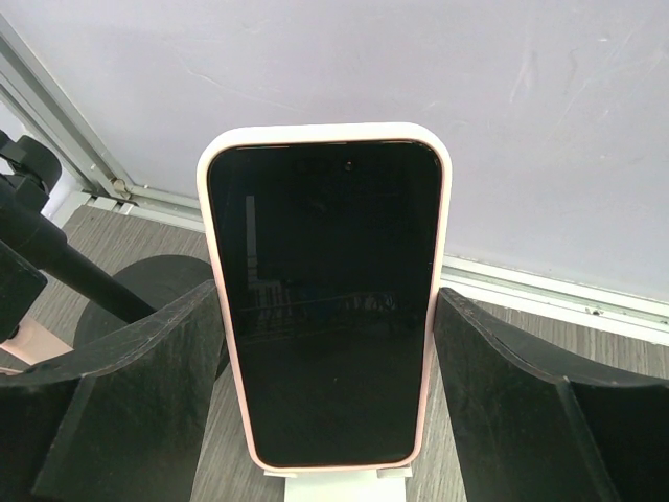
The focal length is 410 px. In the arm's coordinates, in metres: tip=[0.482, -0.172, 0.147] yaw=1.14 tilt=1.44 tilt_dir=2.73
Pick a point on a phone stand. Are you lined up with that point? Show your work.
Phone stand: at (368, 485)
Where the gripper would land if lowered straight down: (328, 299)
Offset right in the image ≈ 0.006 m
Offset up in the image ≈ -0.053 m
Image right, in the arm's axes = (cos(yaw), sin(yaw)) = (cos(1.14), sin(1.14)) = (0.418, 0.909)
Image up, in the arm's axes = (-sin(yaw), cos(yaw)) = (-0.909, 0.418)
Move = offset right × image right + offset up × image up = 0.006 × (0.418, 0.909) + (-0.053) × (-0.909, 0.418) = (0.051, -0.017) m
Target = tip + move = (0.482, -0.172) + (0.051, -0.017) = (0.533, -0.189) m
Length of the move = √(0.051² + (-0.017)²) = 0.054 m
Lined up (within 0.02 m)? 0.054 ≥ 0.02, so no
